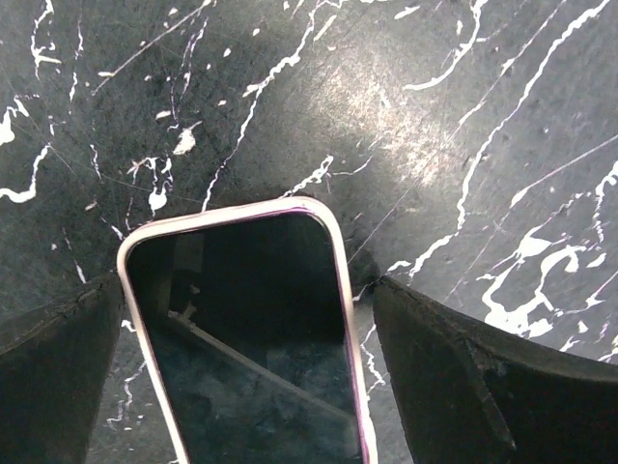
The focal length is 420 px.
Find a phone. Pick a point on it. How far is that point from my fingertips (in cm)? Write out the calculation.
Where the fingertips would meet: pixel (246, 286), depth: about 14.9 cm
Phone: pixel (234, 273), depth: about 14.4 cm
Forward = object depth - fingertip depth = 14.4 - 14.9 = -0.5 cm
Right of the fingertips: about -0.4 cm
Down from the fingertips: about -0.5 cm
Straight-line distance = sqrt(forward^2 + right^2 + down^2) = sqrt((-0.5)^2 + (-0.4)^2 + (-0.5)^2) = 0.8 cm
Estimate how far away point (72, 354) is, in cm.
11.0
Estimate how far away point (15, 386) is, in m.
0.08
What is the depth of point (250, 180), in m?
0.14
